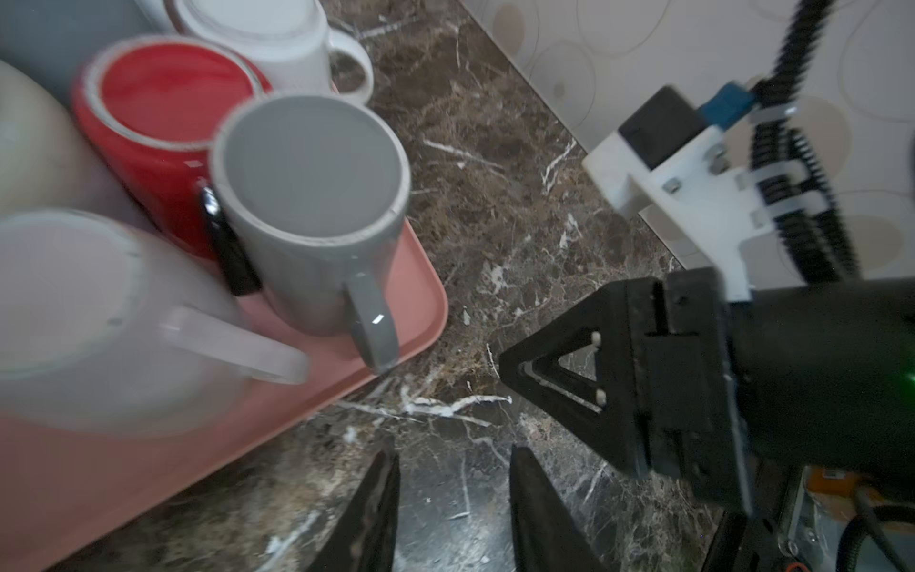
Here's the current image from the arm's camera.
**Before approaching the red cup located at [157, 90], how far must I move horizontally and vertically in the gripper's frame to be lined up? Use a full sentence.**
To center the red cup located at [157, 90] on the tool axis, the gripper moves 13.8 cm to the left and 9.8 cm up.

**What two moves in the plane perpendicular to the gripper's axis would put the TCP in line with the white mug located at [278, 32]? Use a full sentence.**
The sideways and vertical offset from the gripper's axis to the white mug located at [278, 32] is 10.2 cm to the left and 12.9 cm up.

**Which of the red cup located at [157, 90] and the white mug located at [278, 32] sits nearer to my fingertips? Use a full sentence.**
When the red cup and the white mug located at [278, 32] are compared by distance to the fingertips, the closer is the red cup.

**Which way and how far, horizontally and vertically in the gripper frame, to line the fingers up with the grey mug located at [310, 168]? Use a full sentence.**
To center the grey mug located at [310, 168] on the tool axis, the gripper moves 6.3 cm to the left and 6.8 cm up.

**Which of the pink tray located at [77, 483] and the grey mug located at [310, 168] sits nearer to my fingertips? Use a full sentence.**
When the pink tray and the grey mug located at [310, 168] are compared by distance to the fingertips, the closer is the grey mug.

